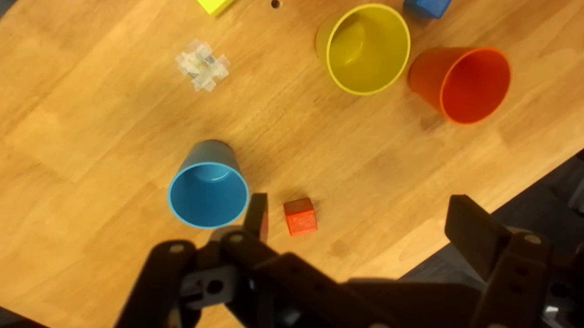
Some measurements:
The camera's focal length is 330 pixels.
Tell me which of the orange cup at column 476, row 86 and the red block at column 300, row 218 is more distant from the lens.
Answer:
red block
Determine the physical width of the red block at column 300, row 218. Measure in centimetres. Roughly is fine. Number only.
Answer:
4
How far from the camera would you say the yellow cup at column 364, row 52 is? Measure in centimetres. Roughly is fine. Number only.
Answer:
37
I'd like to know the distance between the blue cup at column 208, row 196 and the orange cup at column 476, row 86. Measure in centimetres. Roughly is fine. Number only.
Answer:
33
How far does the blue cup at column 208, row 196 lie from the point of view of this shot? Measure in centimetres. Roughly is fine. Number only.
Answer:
39
